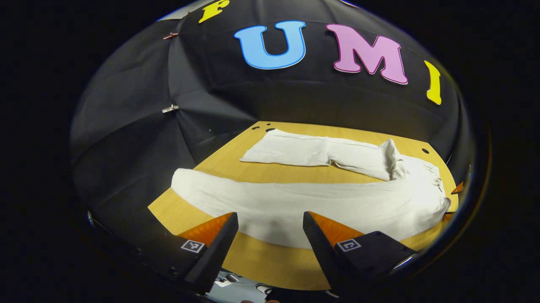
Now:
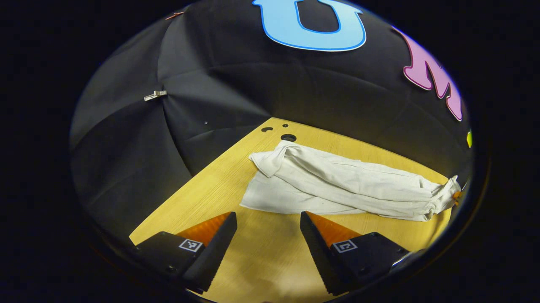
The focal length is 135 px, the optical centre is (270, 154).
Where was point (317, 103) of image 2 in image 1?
[286, 104]
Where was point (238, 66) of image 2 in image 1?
[230, 86]
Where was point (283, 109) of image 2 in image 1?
[265, 113]
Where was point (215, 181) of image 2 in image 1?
[223, 155]
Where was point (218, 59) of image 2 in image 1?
[215, 82]
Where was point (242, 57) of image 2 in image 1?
[232, 80]
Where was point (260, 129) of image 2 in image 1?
[251, 128]
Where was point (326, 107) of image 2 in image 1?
[292, 106]
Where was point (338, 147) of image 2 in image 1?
[306, 130]
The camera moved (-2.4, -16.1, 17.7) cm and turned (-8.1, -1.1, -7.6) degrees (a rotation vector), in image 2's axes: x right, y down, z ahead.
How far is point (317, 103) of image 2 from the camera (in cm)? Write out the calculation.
Match in image 1: (286, 104)
Lens distortion: too large to triangulate
Depth by eye ≈ 40.4 cm
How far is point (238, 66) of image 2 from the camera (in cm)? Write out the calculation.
Match in image 1: (230, 86)
Lens distortion: too large to triangulate
Depth by eye ≈ 38.0 cm
